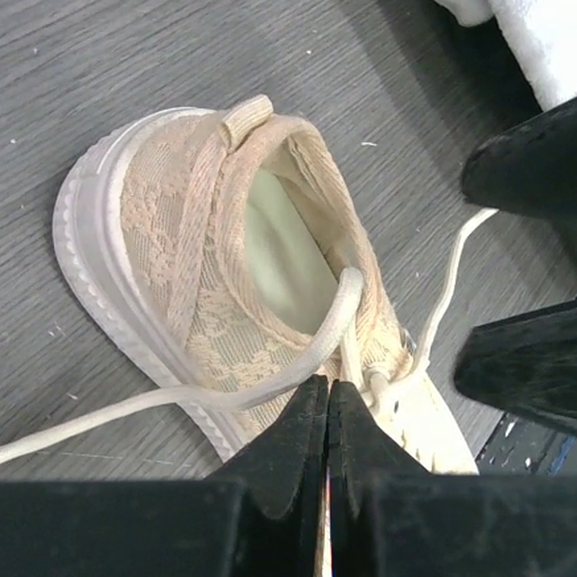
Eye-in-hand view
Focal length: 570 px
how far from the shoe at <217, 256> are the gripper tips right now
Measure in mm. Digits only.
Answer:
44
